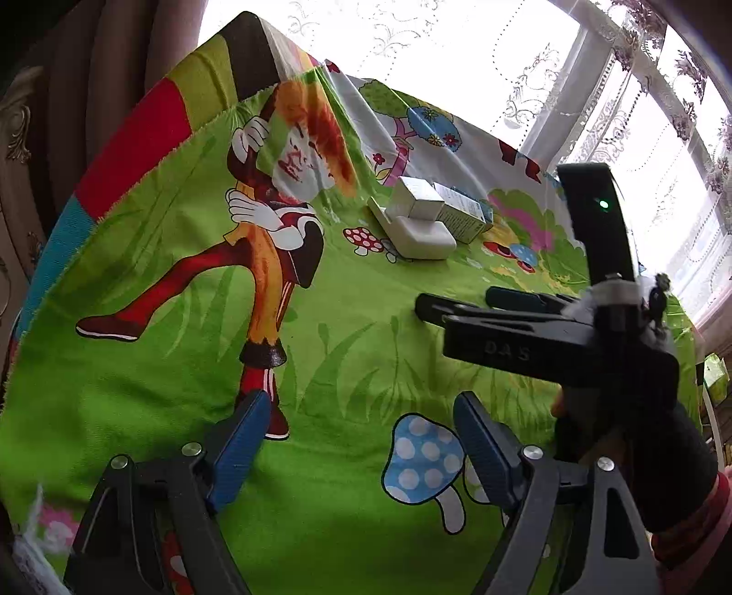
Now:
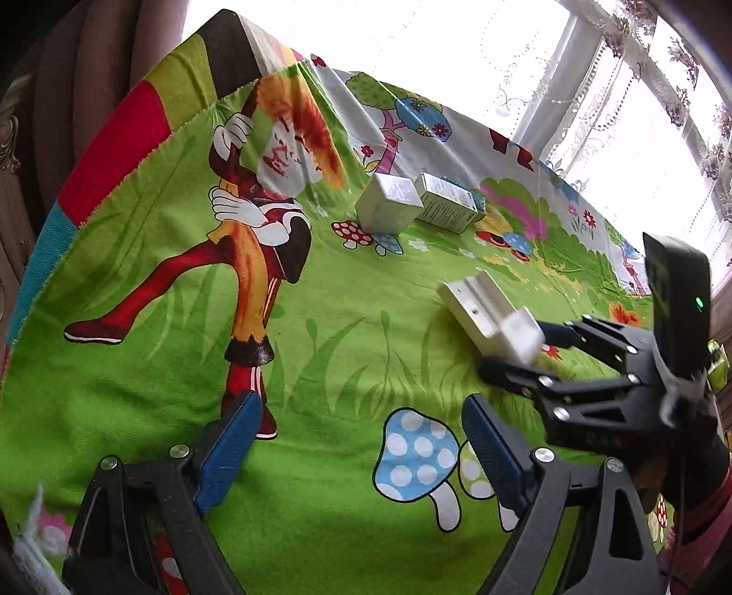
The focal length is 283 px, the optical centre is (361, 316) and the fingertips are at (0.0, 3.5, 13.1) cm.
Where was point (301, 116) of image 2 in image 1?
[316, 122]
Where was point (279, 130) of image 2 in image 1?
[294, 136]
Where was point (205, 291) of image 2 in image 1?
[222, 292]
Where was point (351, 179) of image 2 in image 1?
[363, 186]
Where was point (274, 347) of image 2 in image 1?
[286, 350]
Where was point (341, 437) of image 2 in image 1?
[352, 440]
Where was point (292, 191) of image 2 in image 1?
[306, 196]
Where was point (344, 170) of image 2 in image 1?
[356, 178]
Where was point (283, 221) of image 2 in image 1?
[298, 226]
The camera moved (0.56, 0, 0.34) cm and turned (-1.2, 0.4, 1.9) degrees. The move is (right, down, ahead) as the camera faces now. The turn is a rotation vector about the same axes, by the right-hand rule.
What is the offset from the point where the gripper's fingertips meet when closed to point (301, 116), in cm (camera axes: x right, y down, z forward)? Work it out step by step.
In image 1: (316, 122)
Lens distortion: too large to triangulate
Depth by eye ≈ 18.0 cm
Right of the camera ≈ -4.8 cm
Down from the camera ≈ -15.9 cm
Offset = (right, down, depth) - fingertips = (-4.8, -15.9, 18.0) - (0.0, 3.5, 13.1) = (-4.8, -19.4, 4.9) cm
If I closed now, would that point be between the fingertips? no
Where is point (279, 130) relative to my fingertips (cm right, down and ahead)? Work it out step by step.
In image 1: (294, 136)
Lens distortion: too large to triangulate
Depth by eye ≈ 16.6 cm
Right of the camera ≈ -5.9 cm
Down from the camera ≈ -13.5 cm
Offset = (right, down, depth) - fingertips = (-5.9, -13.5, 16.6) - (0.0, 3.5, 13.1) = (-5.9, -17.0, 3.5) cm
If I closed now, would that point be between the fingertips? no
